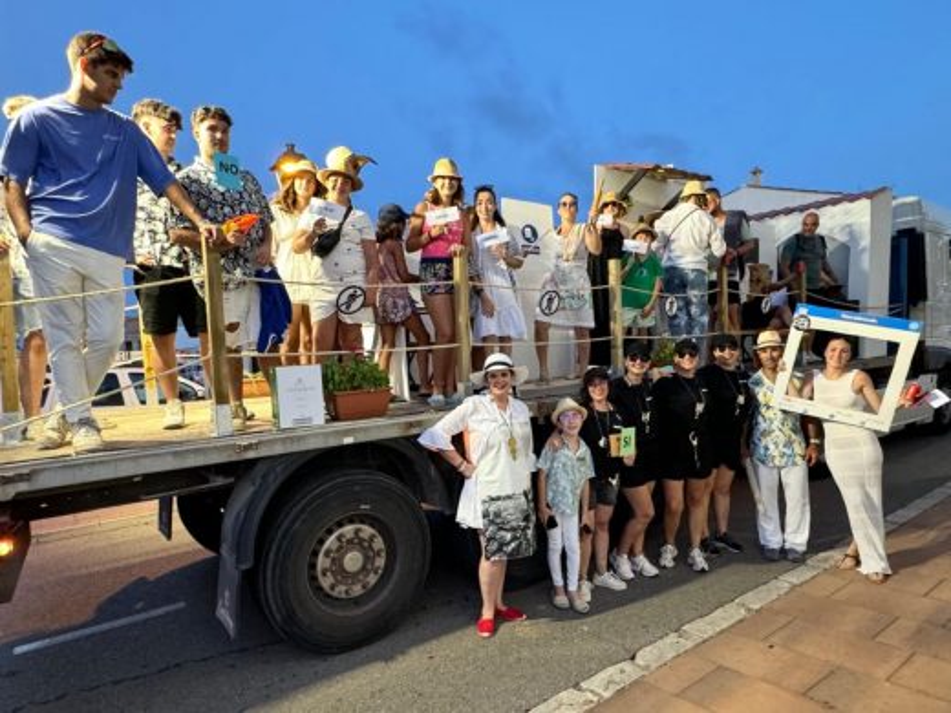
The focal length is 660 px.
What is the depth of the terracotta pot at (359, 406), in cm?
365.6
